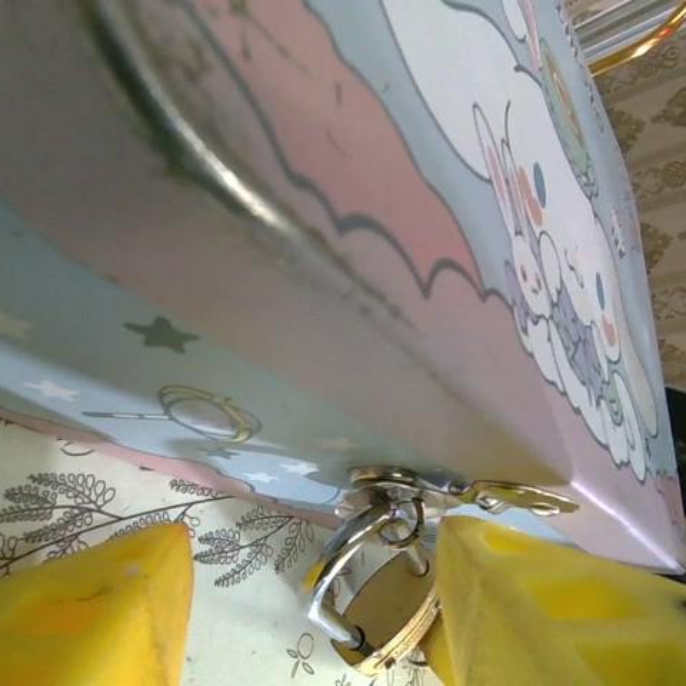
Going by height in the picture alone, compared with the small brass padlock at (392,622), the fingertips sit higher.
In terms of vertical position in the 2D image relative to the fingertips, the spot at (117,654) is further down.
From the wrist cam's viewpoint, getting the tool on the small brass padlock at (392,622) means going down.
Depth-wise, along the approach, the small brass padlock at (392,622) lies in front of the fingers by 2.3 centimeters.
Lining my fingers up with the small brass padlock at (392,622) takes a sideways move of 2.0 centimeters to the right.
